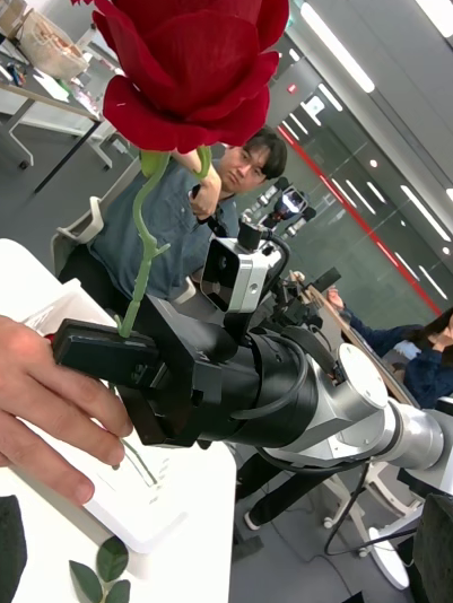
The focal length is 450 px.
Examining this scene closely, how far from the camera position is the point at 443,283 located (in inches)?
196.08

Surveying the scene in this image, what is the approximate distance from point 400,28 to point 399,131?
134.3 cm

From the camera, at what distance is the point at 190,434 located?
25.8 centimetres

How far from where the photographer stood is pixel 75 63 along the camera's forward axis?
2481 mm

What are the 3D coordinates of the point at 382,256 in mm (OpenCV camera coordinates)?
(1758, -506, 5002)

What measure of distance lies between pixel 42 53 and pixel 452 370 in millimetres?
2619

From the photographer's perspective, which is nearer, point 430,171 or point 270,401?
point 270,401

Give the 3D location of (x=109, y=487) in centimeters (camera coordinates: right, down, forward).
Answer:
(-17.8, 28.2, 67.4)

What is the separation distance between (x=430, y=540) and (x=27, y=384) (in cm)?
22.2

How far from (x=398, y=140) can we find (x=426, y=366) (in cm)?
349.0

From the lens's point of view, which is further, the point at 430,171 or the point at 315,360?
the point at 430,171

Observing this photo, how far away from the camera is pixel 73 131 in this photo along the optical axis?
14.601 feet

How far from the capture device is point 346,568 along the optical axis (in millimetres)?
2855

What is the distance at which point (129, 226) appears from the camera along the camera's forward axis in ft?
4.618

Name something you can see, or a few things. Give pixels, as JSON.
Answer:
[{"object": "red flower", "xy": [185, 43]}]

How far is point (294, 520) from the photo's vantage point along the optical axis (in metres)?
2.775

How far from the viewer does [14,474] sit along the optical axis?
22.40 inches

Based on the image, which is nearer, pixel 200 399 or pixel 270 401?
pixel 200 399
